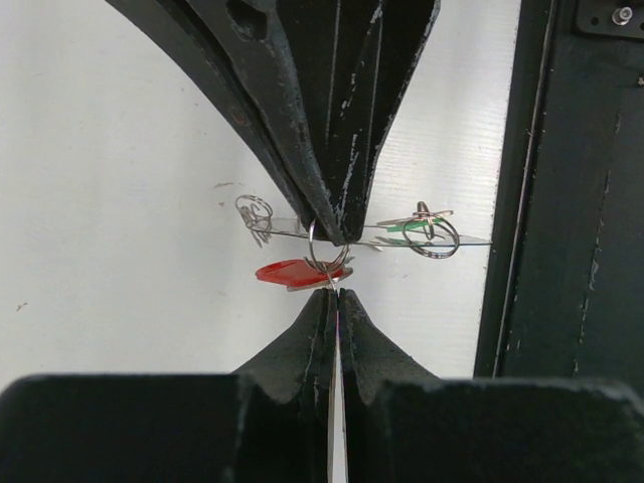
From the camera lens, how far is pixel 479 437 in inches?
1.20

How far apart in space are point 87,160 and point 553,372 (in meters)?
0.45

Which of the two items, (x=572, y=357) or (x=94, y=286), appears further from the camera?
(x=94, y=286)

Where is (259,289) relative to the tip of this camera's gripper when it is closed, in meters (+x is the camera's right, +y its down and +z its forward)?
(-0.060, 0.022, 0.239)

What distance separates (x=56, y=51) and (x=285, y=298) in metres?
0.29

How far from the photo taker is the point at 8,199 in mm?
396

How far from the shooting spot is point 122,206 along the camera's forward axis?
0.39m

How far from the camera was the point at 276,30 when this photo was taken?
88 millimetres

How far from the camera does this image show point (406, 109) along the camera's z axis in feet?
1.19

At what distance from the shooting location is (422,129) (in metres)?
0.36

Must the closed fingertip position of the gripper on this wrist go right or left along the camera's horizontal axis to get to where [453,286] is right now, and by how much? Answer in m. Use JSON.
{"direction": "right", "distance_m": 0.109}

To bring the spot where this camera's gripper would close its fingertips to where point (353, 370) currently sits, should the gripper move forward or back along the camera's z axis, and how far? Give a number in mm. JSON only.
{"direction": "back", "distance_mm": 70}

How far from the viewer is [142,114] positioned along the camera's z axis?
0.38 m

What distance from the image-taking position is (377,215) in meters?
0.37

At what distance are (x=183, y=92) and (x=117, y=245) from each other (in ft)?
0.48

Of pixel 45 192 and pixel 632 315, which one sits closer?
pixel 632 315

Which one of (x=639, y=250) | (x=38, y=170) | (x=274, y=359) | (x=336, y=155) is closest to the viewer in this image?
(x=274, y=359)

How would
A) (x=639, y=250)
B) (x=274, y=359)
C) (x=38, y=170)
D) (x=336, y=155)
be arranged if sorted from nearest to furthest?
(x=274, y=359)
(x=336, y=155)
(x=639, y=250)
(x=38, y=170)

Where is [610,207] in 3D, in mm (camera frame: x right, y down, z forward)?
(247, -29, 360)

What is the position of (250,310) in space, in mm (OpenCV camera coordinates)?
(-63, 61, 391)

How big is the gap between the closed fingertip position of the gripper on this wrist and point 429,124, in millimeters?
259

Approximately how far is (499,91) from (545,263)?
0.15 metres

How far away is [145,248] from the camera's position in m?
0.39

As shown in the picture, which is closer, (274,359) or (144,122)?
(274,359)

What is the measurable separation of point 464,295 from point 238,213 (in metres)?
0.21

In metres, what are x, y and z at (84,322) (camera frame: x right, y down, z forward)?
(-0.214, 0.073, 0.402)

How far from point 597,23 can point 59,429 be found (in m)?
0.44
